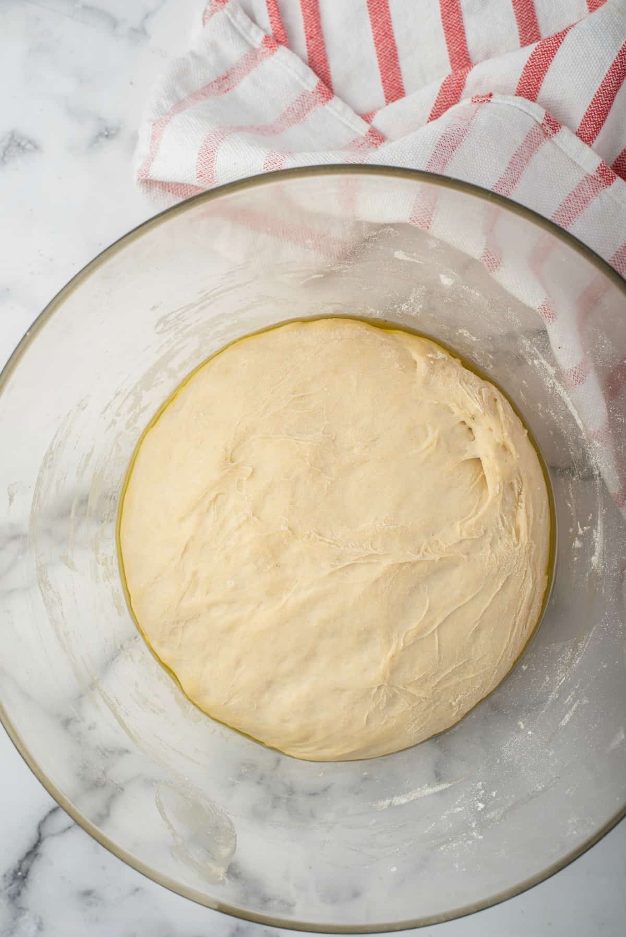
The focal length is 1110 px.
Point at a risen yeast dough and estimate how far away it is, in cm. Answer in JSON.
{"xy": [337, 539], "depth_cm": 43.7}
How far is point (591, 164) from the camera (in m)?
0.44
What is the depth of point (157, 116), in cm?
46.1
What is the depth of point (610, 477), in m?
0.46
